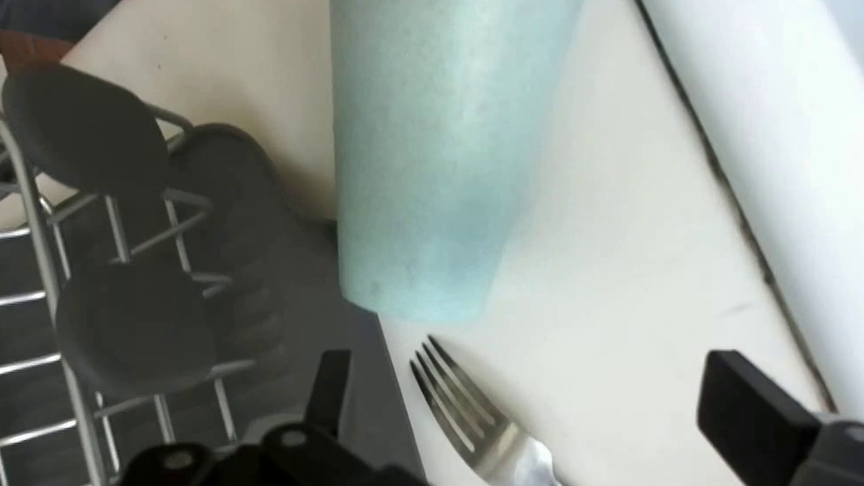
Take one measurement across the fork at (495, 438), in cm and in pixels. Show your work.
True size ≈ 2.5 cm
Edge pixels: (470, 466), (513, 421)
Size in the image = sqrt((513 - 470)^2 + (466 - 421)^2) = 62 px
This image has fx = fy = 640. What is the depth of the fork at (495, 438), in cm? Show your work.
Distance from the camera = focal length * true size / size in the image = 640 * 2.5 / 62 = 25.8 cm
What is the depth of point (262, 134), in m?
0.304
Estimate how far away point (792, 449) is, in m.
0.123
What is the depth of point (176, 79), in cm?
32.7
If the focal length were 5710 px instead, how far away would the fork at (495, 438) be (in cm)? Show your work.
Distance from the camera = focal length * true size / size in the image = 5710 * 2.5 / 62 = 230.2 cm
